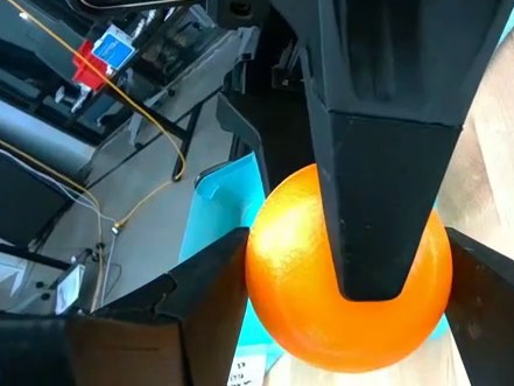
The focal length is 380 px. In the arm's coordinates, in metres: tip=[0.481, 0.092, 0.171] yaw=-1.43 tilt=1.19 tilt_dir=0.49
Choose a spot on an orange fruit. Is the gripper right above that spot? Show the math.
Orange fruit: at (347, 335)
Spot straight below the gripper: (345, 245)
Gap right in the picture ≈ 0.006 m
Gap up in the picture ≈ -0.029 m
Picture right, in the arm's axes = (cos(yaw), sin(yaw)) = (cos(-1.43), sin(-1.43)) = (0.140, -0.990)
Picture up, in the arm's axes = (-sin(yaw), cos(yaw)) = (0.990, 0.140)
Move = gap right × picture right + gap up × picture up = 0.006 × (0.140, -0.990) + (-0.029) × (0.990, 0.140) = (-0.028, -0.010) m
Goal = tip + move = (0.481, 0.092) + (-0.028, -0.010) = (0.453, 0.082) m
Length of the move = √((-0.028)² + (-0.010)²) = 0.030 m
Lined up (within 0.02 m)? 0.030 ≥ 0.02, so no
